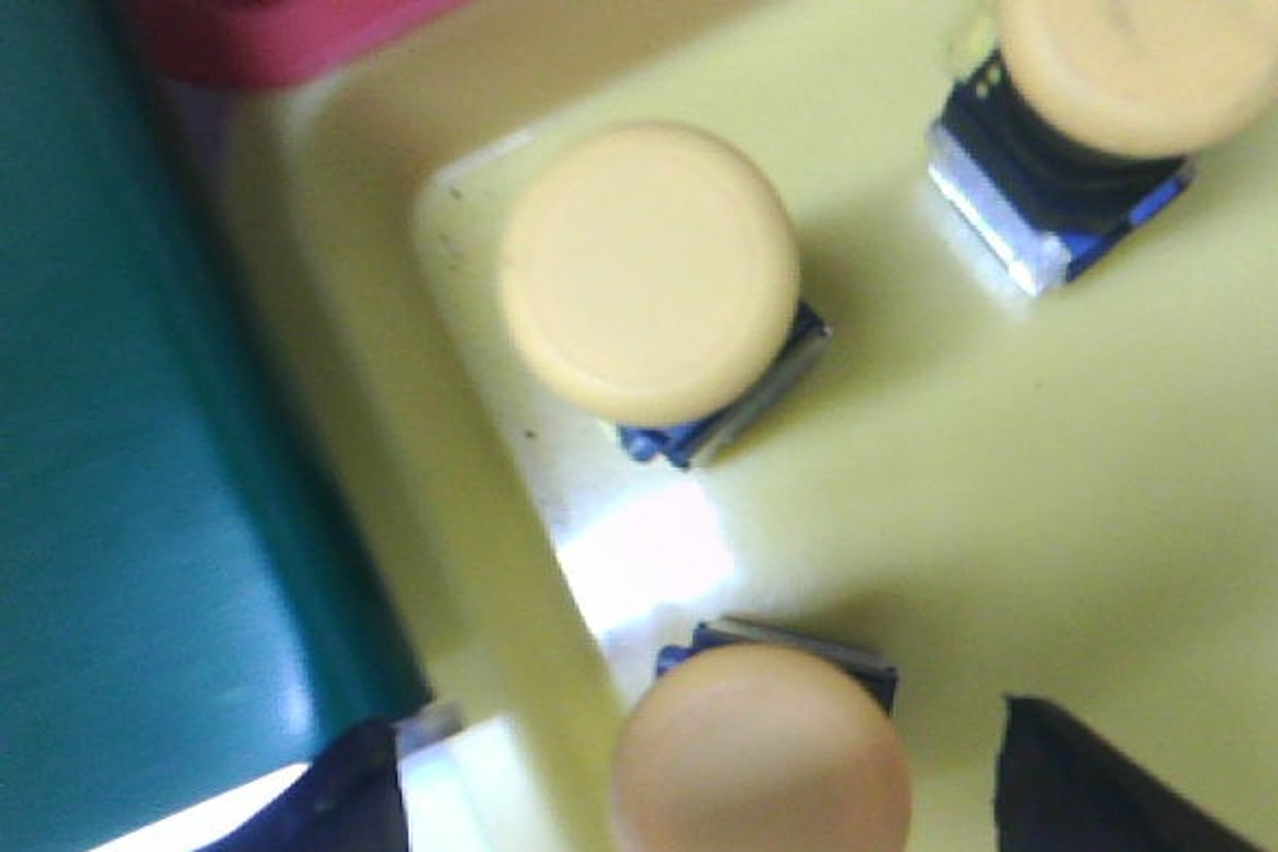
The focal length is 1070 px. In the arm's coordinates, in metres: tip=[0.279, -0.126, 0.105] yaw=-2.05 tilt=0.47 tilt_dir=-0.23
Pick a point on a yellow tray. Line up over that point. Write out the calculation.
Yellow tray: pixel (1108, 497)
Spot straight below the gripper: (737, 766)
Error right in the picture ≈ 0.064 m
Error up in the picture ≈ 0.038 m
Picture right, in the arm's axes = (cos(yaw), sin(yaw)) = (cos(-2.05), sin(-2.05)) = (-0.461, -0.887)
Picture up, in the arm's axes = (-sin(yaw), cos(yaw)) = (0.887, -0.461)
Move = error right × picture right + error up × picture up = 0.064 × (-0.461, -0.887) + 0.038 × (0.887, -0.461) = (0.004, -0.074) m
Goal = tip + move = (0.279, -0.126) + (0.004, -0.074) = (0.283, -0.200) m
Length of the move = √(0.004² + (-0.074)²) = 0.074 m
Lined up before the move (within 0.02 m)? 0.074 ≥ 0.02, so no
